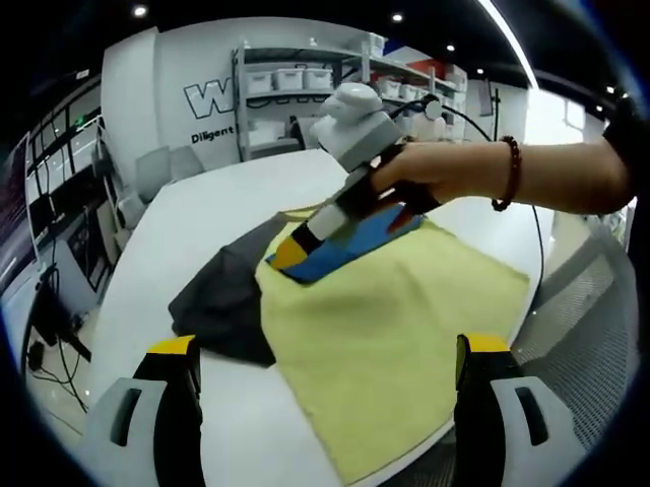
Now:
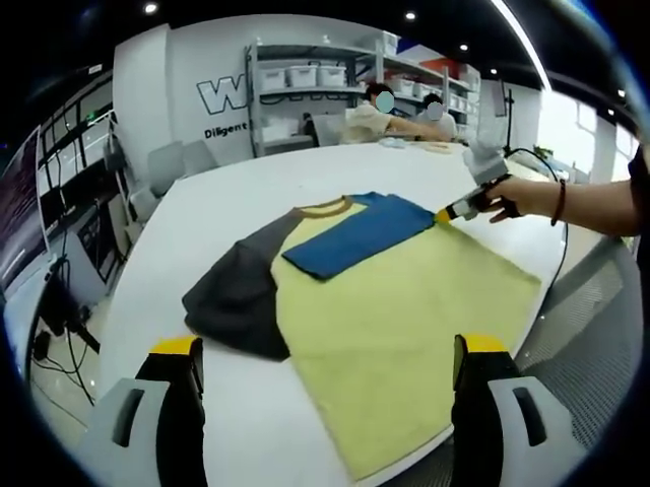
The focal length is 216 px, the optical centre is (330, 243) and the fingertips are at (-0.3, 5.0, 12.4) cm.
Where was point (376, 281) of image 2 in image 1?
[360, 284]
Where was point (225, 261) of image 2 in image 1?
[211, 267]
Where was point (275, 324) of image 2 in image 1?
[261, 329]
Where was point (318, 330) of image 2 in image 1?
[303, 335]
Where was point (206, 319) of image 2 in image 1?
[193, 326]
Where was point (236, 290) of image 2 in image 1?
[221, 296]
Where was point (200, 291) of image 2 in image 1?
[186, 298]
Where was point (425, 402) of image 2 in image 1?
[415, 406]
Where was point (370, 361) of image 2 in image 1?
[357, 365]
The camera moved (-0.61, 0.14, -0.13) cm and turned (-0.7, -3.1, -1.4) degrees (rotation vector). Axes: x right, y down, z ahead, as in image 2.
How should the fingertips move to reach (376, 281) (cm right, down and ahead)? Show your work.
Match in image 1: (360, 284)
Lens distortion: small
Without the rotation = (360, 284) rotated by (0.7, 3.1, 1.4) degrees = (371, 282)
Shift in x = 371 − 376 = -5 px, too small to triangulate
Depth by eye ≈ 27.0 cm
Right of the camera ≈ 5.9 cm
Down from the camera ≈ 4.9 cm
From the fingertips = (right, down, depth) − fingertips = (5.9, 4.9, 27.0) − (-0.3, 5.0, 12.4) = (6.2, -0.1, 14.6) cm
Between the fingers? no
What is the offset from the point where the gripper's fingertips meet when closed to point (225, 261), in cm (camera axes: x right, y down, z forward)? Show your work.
Match in image 1: (211, 267)
Lens distortion: too large to triangulate
Depth by eye ≈ 30.6 cm
Right of the camera ≈ -16.1 cm
Down from the camera ≈ 2.7 cm
From the fingertips = (right, down, depth) − fingertips = (-16.1, 2.7, 30.6) − (-0.3, 5.0, 12.4) = (-15.8, -2.3, 18.2) cm
Between the fingers? no
